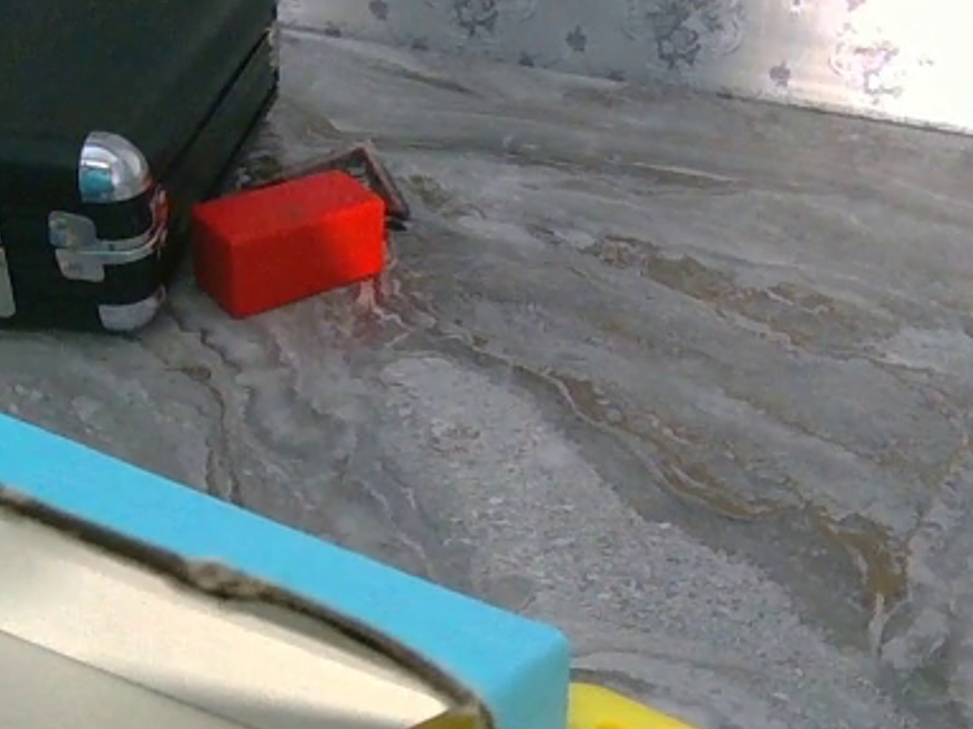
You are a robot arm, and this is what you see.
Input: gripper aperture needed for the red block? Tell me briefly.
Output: Something like 3.9cm.
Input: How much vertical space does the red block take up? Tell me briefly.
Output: It stands 3.0cm high.
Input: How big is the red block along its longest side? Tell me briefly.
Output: Estimated 6.5cm.
